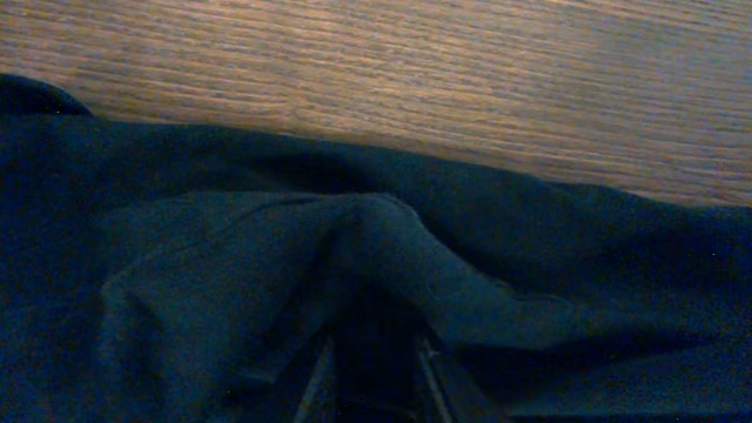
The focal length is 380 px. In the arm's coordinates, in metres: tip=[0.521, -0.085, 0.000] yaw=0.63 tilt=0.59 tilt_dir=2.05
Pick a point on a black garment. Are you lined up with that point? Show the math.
Black garment: pixel (189, 233)
Going straight down, the gripper lands at: (371, 344)
Offset right in the image ~ -0.047 m
Offset up in the image ~ 0.028 m
Image right, in the arm's axes = (cos(yaw), sin(yaw)) = (cos(0.63), sin(0.63)) = (0.808, 0.589)
Image up, in the arm's axes = (-sin(yaw), cos(yaw)) = (-0.589, 0.808)
Move = offset right * image right + offset up * image up = -0.047 * (0.808, 0.589) + 0.028 * (-0.589, 0.808) = (-0.054, -0.005) m
Goal = tip + move = (0.521, -0.085) + (-0.054, -0.005) = (0.467, -0.090) m
Length of the move = sqrt((-0.054)**2 + (-0.005)**2) = 0.054 m
Lined up (within 0.02 m)? 0.054 >= 0.02, so no
